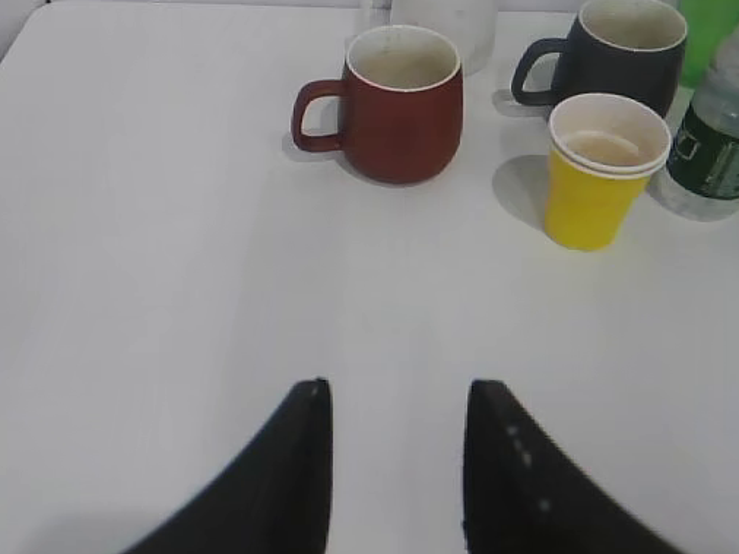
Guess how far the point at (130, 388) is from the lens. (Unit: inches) Maybe 15.6 in.
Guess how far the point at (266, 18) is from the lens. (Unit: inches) Maybe 25.2 in.
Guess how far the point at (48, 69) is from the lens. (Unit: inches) Maybe 23.0 in.
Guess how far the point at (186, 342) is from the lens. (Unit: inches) Maybe 16.3 in.
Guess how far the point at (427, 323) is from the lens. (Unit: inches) Maybe 16.8 in.
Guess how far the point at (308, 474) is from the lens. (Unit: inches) Maybe 3.8 in.
